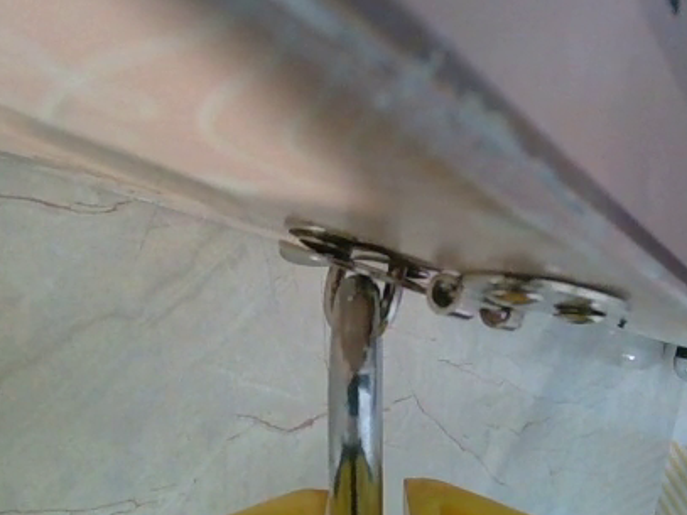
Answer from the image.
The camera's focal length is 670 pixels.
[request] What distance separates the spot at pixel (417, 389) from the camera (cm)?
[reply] 19.4 cm.
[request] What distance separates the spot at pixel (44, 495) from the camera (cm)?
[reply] 10.8 cm.
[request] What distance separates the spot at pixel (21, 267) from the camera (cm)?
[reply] 9.9 cm.
